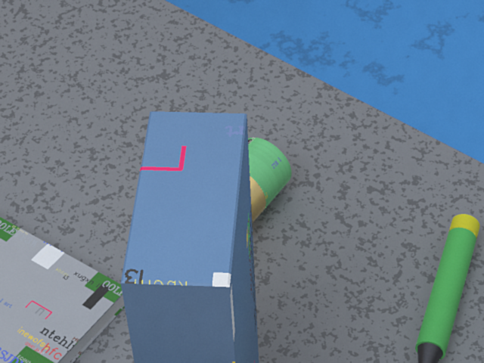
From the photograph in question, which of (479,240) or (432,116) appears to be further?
(432,116)

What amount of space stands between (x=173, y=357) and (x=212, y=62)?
339 mm

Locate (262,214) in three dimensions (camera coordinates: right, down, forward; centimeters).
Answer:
(1.1, 1.8, 71.5)

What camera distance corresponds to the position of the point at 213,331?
0.478m

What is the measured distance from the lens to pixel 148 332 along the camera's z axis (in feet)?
1.578

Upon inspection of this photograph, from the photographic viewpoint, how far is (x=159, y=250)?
469mm

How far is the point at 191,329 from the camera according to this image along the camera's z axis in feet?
1.567

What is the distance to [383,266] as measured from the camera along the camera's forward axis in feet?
2.253

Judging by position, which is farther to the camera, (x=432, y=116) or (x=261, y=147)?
(x=432, y=116)

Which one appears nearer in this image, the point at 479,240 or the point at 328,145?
the point at 479,240

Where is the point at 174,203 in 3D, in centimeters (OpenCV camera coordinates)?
(-2.5, 0.8, 48.4)

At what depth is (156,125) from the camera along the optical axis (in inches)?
20.15

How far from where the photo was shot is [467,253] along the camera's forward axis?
0.674 m

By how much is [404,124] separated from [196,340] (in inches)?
12.23

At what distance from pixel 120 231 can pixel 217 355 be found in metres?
0.232

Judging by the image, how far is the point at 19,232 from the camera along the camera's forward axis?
0.696 meters

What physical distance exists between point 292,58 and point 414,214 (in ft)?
3.801
